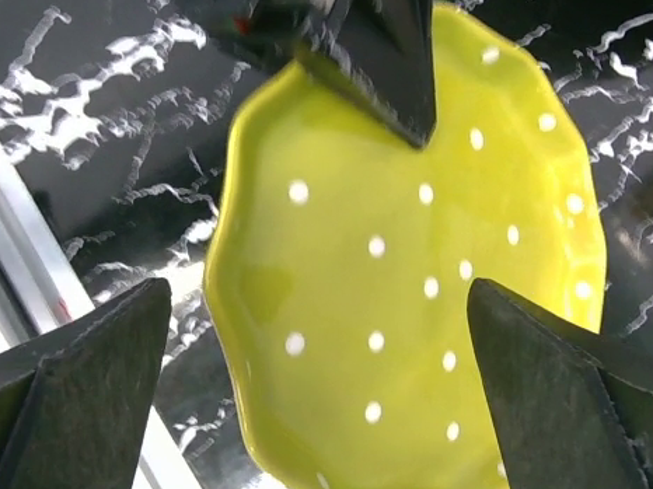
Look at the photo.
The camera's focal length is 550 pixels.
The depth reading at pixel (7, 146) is 28.8 cm.
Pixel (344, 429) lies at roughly 19.0 cm from the camera.
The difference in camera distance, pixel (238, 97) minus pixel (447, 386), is 8.4 cm.
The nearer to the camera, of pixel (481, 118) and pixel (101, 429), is pixel (101, 429).
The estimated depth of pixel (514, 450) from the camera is 11.7 cm.
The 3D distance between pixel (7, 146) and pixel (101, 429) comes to 23.8 cm.
